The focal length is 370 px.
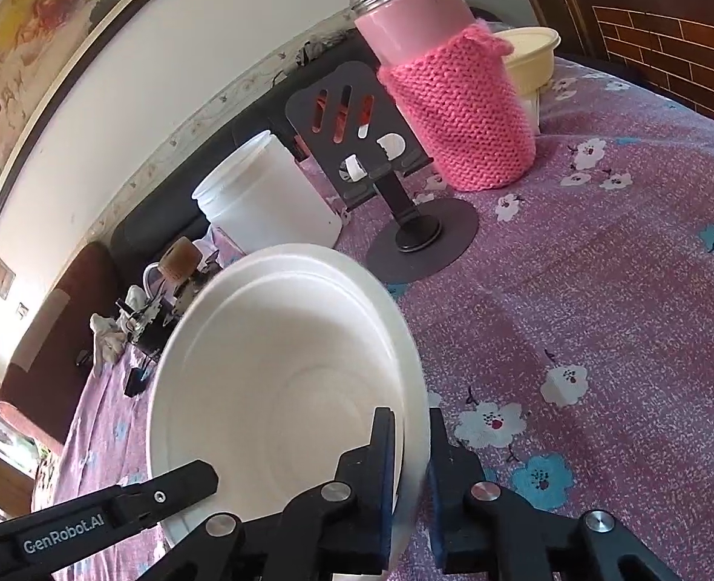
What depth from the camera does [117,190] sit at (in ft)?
4.91

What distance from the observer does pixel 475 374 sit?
0.15 meters

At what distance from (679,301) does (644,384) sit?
0.04m

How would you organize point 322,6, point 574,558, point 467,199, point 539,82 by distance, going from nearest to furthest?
point 574,558, point 467,199, point 539,82, point 322,6

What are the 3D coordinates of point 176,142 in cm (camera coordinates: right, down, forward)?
(-81.3, -66.1, 142.1)

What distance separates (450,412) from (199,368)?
0.13 m

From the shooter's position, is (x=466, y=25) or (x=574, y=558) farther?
(x=466, y=25)

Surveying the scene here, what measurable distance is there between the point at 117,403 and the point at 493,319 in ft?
1.51

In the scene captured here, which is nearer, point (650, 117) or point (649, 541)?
point (649, 541)

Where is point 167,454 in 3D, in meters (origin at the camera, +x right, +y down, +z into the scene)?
(-0.102, 0.082, 0.163)

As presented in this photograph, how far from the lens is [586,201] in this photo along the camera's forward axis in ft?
0.58

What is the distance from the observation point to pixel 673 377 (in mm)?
100

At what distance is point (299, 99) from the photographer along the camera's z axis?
0.20 meters

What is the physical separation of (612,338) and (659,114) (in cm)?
18.9

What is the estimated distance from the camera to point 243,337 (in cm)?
18.4

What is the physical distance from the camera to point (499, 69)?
186mm

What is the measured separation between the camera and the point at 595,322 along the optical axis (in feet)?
0.45

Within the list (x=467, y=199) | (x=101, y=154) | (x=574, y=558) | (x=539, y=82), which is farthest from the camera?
(x=101, y=154)

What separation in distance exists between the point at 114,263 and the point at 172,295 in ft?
5.53

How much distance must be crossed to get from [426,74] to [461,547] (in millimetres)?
219

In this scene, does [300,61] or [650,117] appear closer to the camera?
[650,117]

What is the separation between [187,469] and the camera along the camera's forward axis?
0.15 m

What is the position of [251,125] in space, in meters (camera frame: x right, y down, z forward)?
(-0.398, -0.607, 1.235)
